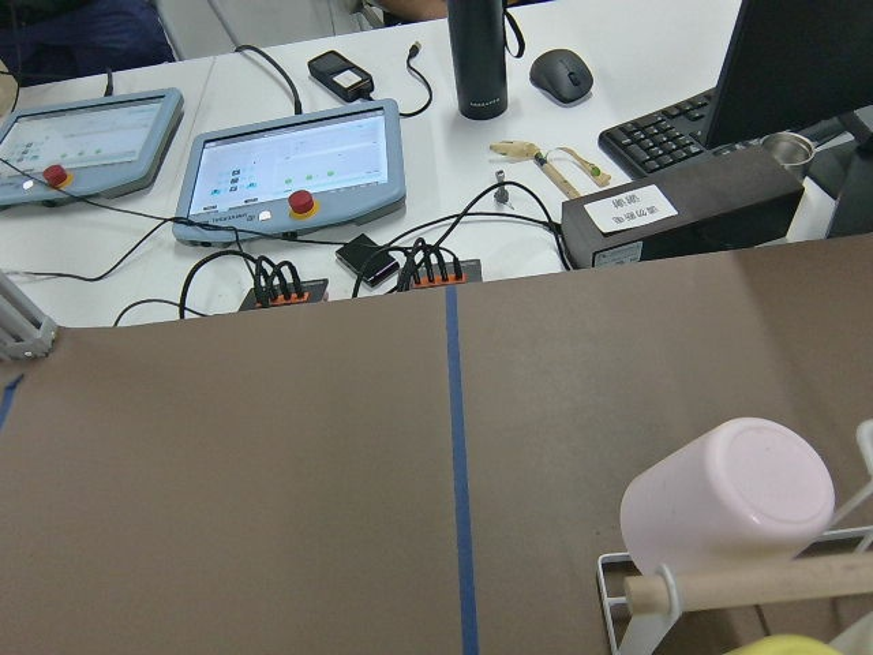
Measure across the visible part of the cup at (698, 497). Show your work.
Physical span ≈ 9.8 cm
Edge pixels: (621, 508), (830, 479)
Span in the image = √((830 - 621)² + (508 - 479)²) = 211 px
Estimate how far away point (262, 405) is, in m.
0.517
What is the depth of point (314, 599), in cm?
41.8
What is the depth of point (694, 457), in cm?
28.5
